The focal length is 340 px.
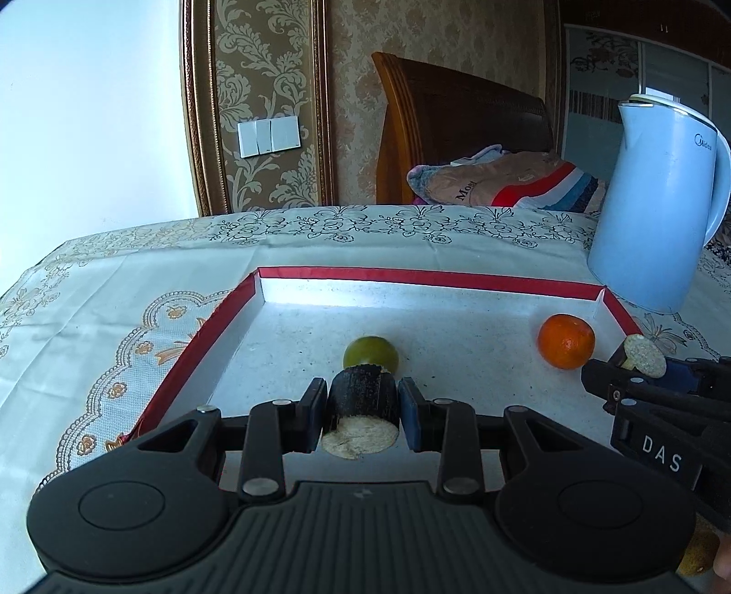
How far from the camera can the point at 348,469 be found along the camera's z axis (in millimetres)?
165

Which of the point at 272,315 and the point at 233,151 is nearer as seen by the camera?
the point at 272,315

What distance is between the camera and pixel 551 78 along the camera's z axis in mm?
1941

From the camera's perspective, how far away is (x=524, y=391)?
0.20 metres

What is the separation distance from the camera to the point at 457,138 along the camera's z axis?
1.20 metres

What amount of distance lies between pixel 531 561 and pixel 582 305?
280mm

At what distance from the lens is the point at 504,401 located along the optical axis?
197 millimetres

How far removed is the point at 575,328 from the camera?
0.20m

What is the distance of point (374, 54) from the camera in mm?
907

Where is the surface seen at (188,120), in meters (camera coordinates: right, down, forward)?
(-0.378, -0.401, 0.602)

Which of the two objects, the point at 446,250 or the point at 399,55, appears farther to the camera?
the point at 399,55

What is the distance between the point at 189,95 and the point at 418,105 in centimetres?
74.1

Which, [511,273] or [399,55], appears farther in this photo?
[399,55]

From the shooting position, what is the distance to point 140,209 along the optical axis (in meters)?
0.66

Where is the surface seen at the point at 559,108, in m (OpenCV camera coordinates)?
(1.739, -1.720, 2.274)

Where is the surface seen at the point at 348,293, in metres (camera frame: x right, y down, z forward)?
(-0.011, -0.008, 0.282)

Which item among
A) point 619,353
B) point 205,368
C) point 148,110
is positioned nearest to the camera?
point 619,353

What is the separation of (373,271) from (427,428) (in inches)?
7.45

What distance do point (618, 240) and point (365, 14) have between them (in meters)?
1.05

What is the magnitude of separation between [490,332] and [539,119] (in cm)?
234.9

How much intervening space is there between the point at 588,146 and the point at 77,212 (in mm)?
3732

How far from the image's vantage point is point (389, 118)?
39.07 inches

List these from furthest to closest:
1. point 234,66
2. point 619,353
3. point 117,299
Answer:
point 234,66, point 117,299, point 619,353
